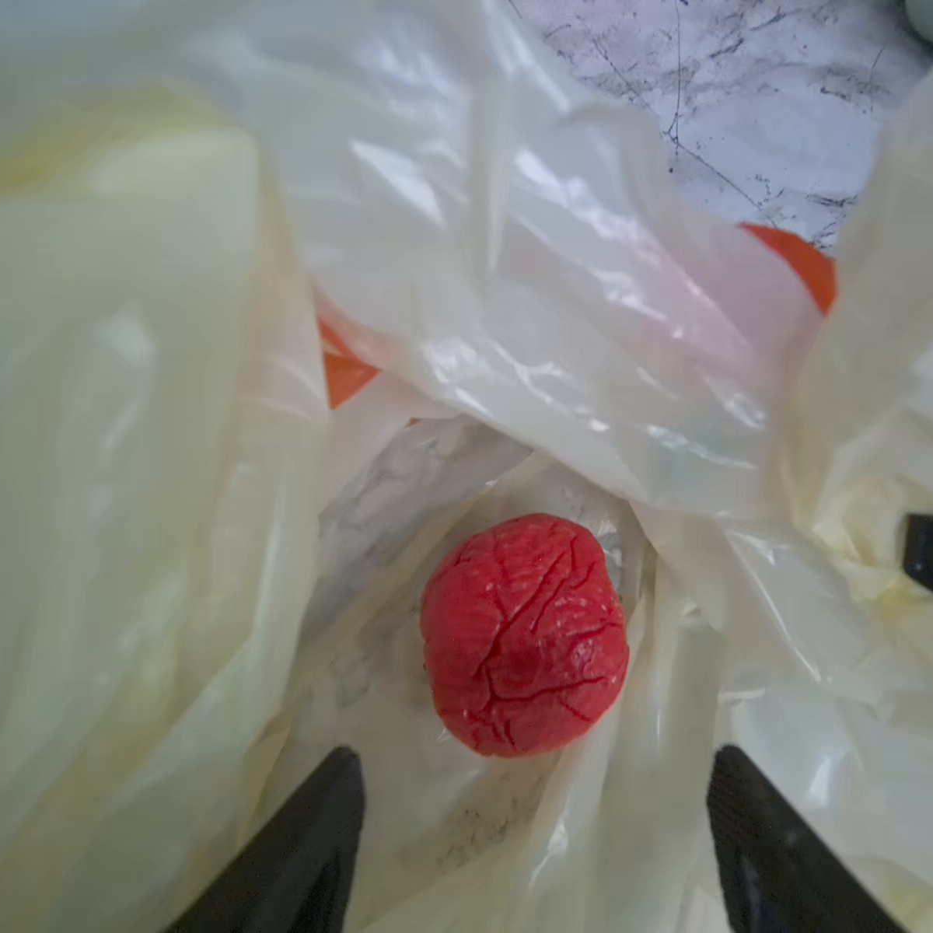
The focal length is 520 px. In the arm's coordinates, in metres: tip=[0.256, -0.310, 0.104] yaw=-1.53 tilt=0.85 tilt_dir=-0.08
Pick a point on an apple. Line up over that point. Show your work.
Apple: at (522, 635)
Going straight down, the gripper lands at: (505, 747)
Offset right in the picture ≈ 0.003 m
Offset up in the picture ≈ 0.026 m
Picture right, in the arm's axes = (cos(yaw), sin(yaw)) = (cos(-1.53), sin(-1.53)) = (0.041, -0.999)
Picture up, in the arm's axes = (-sin(yaw), cos(yaw)) = (0.999, 0.041)
Move = offset right × picture right + offset up × picture up = 0.003 × (0.041, -0.999) + 0.026 × (0.999, 0.041) = (0.026, -0.002) m
New position = tip + move = (0.256, -0.310) + (0.026, -0.002) = (0.282, -0.312) m
Distance to move = √(0.026² + (-0.002)²) = 0.026 m
Lined up before the move (within 0.02 m)? 0.026 ≥ 0.02, so no
